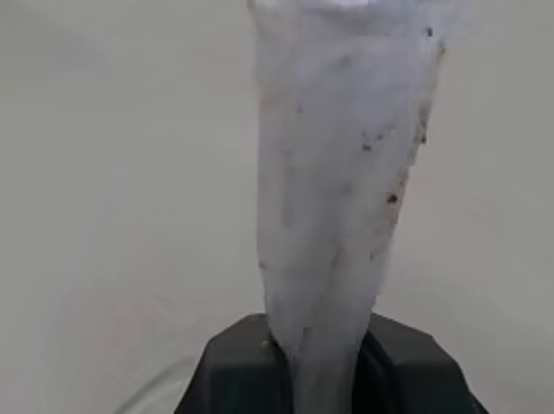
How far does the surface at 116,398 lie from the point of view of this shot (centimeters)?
Close to 14.6 cm.
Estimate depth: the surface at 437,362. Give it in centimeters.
Looks like 7.7 cm.
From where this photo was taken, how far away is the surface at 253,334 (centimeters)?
Somewhere near 8.2 cm.
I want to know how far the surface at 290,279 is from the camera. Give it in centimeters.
7.6 cm, roughly.
